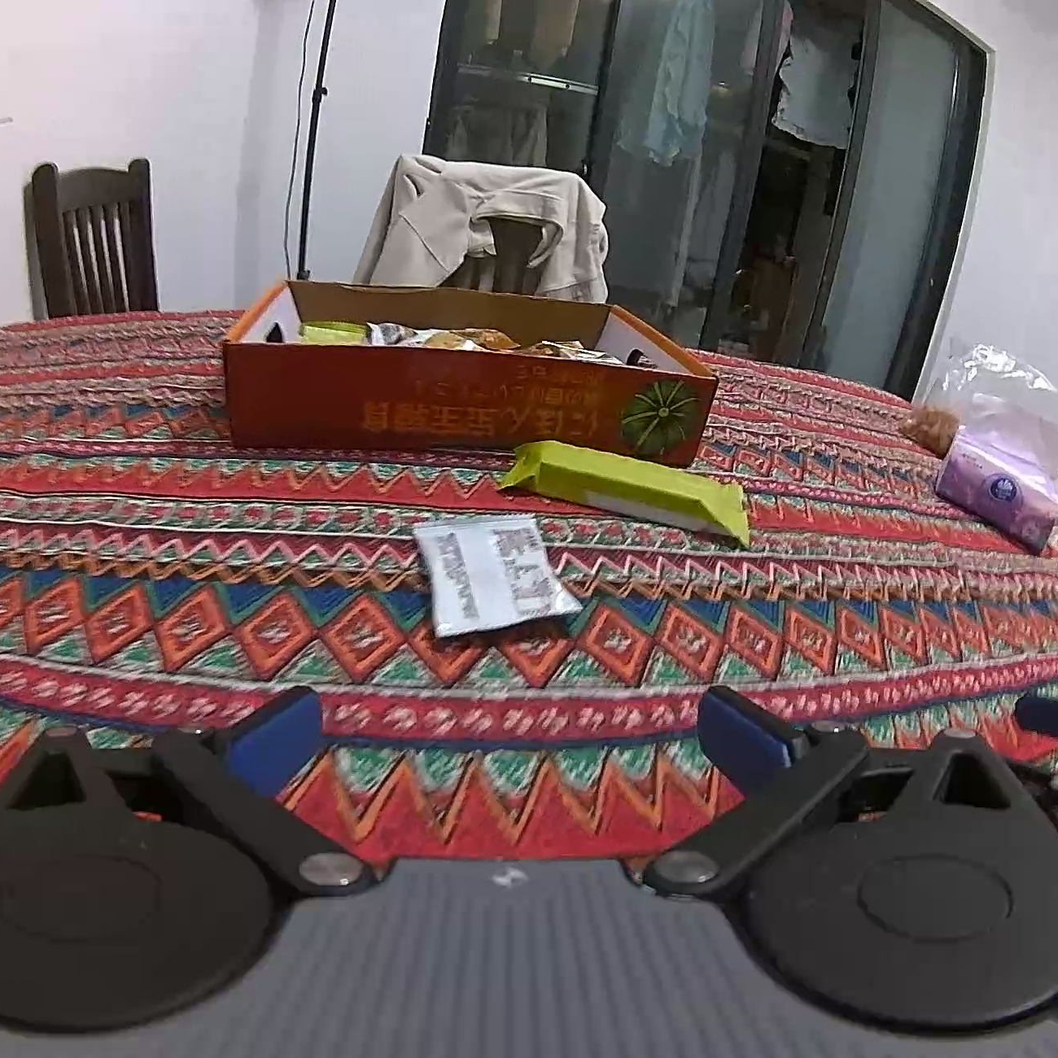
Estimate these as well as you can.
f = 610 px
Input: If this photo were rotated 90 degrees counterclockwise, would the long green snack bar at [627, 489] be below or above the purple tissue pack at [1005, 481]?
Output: below
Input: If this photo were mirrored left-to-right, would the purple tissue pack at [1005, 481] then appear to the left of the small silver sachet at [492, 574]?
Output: yes
